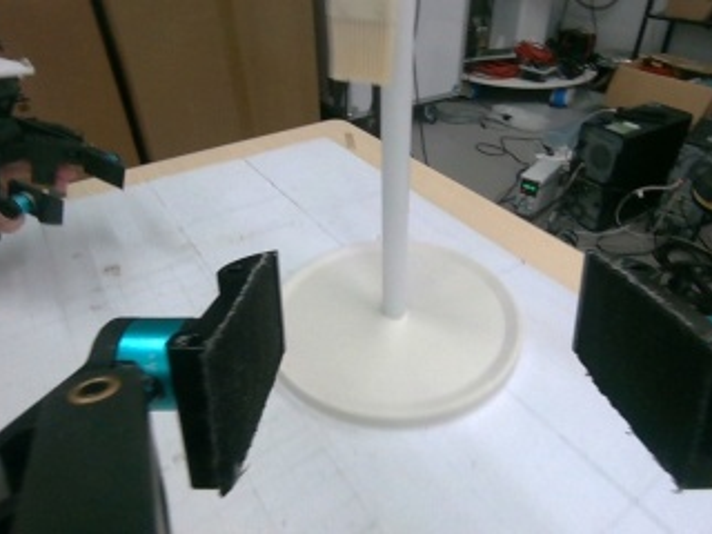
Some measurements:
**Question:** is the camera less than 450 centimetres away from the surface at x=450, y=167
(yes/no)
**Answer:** Yes

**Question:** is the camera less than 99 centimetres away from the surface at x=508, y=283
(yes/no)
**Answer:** Yes

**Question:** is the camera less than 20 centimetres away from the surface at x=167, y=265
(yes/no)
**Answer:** No

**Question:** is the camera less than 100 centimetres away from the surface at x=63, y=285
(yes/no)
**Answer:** Yes

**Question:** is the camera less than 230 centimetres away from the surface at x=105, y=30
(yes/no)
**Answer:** Yes

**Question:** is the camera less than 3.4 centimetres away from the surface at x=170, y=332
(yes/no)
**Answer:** No

